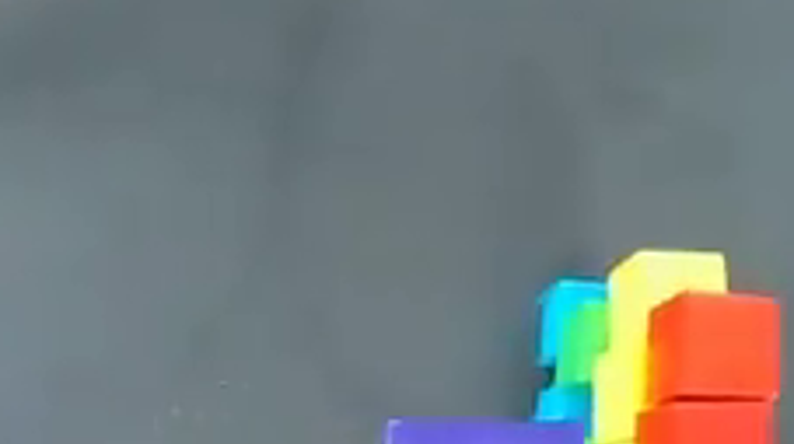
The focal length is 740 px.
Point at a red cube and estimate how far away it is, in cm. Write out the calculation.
Position in the image: (715, 344)
Edges: (713, 295), (713, 396)
Size in pixels = 396 - 295 = 101 px
Actual size: about 2.8 cm
Depth = focal length * actual size / size in pixels = 740 * 2.8 / 101 = 20.5 cm
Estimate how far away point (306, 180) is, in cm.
31.6
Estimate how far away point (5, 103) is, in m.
0.299
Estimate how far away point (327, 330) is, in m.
0.294
